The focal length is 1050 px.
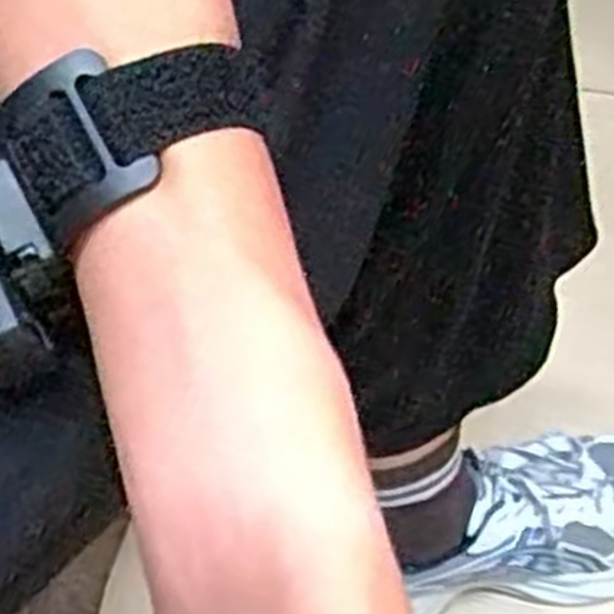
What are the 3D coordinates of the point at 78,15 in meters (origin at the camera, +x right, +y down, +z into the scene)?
(-0.052, -0.067, 0.238)

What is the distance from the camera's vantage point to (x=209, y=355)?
215 millimetres

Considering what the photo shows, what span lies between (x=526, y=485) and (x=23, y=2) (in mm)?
513

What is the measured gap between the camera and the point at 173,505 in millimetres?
219

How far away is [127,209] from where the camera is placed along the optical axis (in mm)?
231

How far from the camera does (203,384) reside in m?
0.215

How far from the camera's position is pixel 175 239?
0.223 metres

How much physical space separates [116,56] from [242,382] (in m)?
0.082

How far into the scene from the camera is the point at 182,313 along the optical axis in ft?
0.718

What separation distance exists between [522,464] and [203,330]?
0.492 m

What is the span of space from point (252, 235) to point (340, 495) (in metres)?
0.059

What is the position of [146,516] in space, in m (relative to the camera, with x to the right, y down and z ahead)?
(-0.034, 0.044, 0.224)

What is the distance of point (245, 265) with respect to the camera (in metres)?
0.221

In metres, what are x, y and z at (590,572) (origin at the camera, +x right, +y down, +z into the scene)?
(0.191, 0.179, 0.720)

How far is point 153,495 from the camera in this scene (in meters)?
0.224

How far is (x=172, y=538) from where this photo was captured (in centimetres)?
21.9
